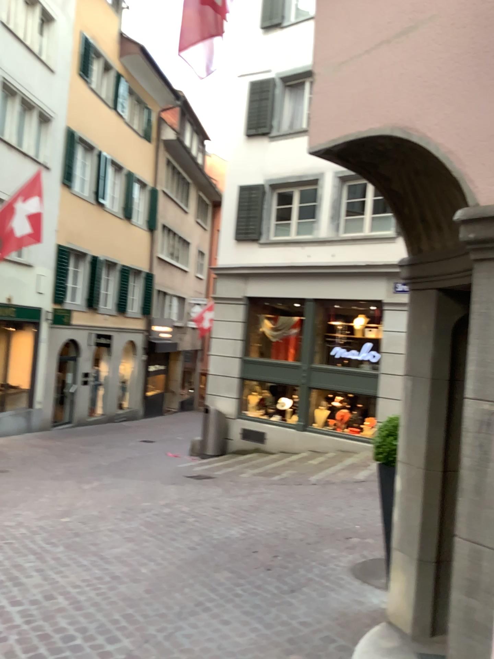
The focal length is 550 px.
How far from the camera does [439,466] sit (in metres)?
3.15

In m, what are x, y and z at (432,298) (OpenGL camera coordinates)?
(1.07, 0.17, -3.19)

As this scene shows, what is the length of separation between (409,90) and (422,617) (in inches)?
109

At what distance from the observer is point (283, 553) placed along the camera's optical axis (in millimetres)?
4770

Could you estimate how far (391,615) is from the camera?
324 centimetres

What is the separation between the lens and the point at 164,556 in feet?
14.9

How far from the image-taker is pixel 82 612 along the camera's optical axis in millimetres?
3516

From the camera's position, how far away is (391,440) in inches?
150

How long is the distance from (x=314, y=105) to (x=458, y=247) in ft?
3.37

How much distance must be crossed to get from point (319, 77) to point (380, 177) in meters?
0.66

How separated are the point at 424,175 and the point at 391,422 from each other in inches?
69.1

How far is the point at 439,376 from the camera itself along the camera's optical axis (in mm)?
3164

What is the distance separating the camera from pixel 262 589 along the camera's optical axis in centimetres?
404

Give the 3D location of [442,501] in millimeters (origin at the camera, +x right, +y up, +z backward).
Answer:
(1126, -1009, -3182)

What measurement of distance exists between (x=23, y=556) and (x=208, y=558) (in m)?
1.46

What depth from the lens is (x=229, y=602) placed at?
3.81m

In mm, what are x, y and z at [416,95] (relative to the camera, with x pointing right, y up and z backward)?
(711, 978, -2316)

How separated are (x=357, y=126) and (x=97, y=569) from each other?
3612mm
